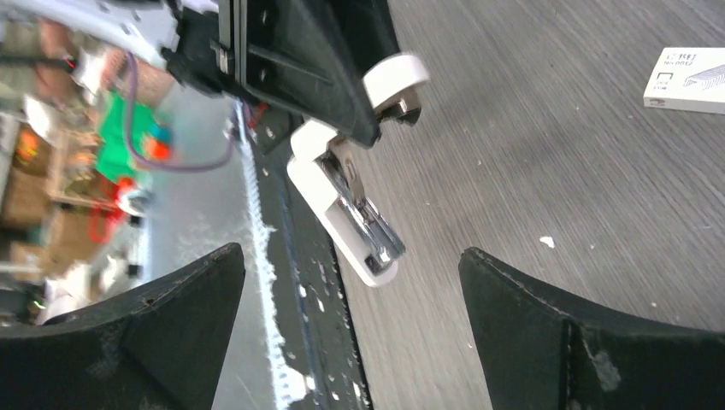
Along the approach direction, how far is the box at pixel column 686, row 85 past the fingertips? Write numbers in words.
four inches

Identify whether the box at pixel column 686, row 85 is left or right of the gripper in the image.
right

